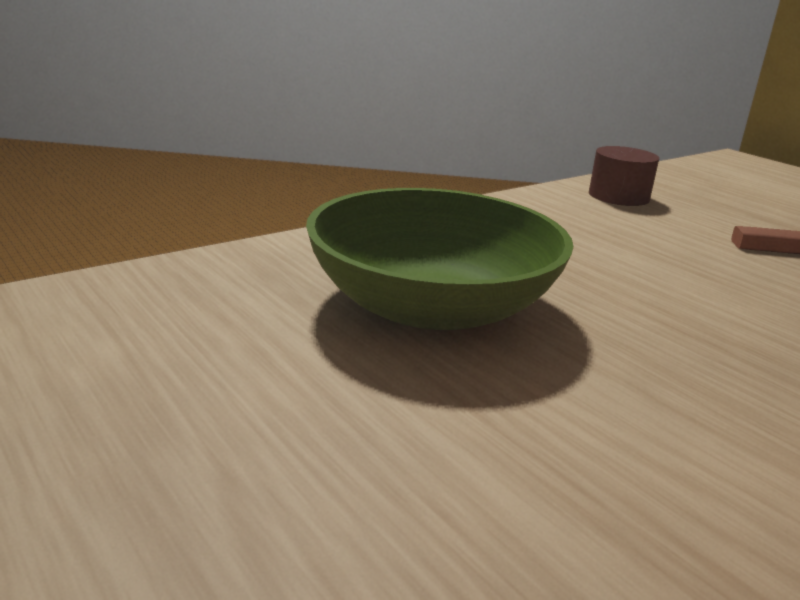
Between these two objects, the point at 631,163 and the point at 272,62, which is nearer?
the point at 631,163

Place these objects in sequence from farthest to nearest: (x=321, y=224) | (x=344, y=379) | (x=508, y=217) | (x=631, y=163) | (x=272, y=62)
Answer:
1. (x=272, y=62)
2. (x=631, y=163)
3. (x=508, y=217)
4. (x=321, y=224)
5. (x=344, y=379)

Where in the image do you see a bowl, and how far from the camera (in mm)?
(438, 251), 299 mm

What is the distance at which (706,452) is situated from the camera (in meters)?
0.20

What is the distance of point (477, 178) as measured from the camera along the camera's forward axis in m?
3.19

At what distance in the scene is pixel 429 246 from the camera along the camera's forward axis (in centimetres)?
29.9

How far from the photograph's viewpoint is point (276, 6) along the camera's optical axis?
116.22 inches

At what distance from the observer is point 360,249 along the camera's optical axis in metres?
0.29

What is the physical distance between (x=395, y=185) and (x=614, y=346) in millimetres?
2808

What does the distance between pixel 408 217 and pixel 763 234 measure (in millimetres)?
174

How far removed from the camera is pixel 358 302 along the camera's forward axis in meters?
0.24

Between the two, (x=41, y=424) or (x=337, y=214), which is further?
(x=337, y=214)

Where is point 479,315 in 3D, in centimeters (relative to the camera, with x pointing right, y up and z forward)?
(2.5, -0.5, 23.2)

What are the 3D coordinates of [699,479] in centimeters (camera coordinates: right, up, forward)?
(7.8, -4.7, 19.0)

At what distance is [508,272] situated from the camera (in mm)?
283

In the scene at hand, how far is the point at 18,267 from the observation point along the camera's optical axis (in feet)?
6.80

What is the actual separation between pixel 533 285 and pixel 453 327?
0.03 metres

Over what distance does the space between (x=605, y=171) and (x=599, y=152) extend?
0.01 m
